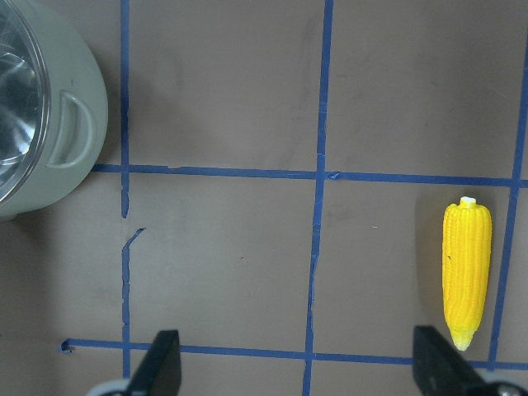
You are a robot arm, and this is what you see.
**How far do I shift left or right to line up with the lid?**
Left by 281 millimeters.

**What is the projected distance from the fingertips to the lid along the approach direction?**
~276 millimeters.

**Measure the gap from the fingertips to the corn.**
~344 millimeters.

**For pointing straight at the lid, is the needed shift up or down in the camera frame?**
Up.

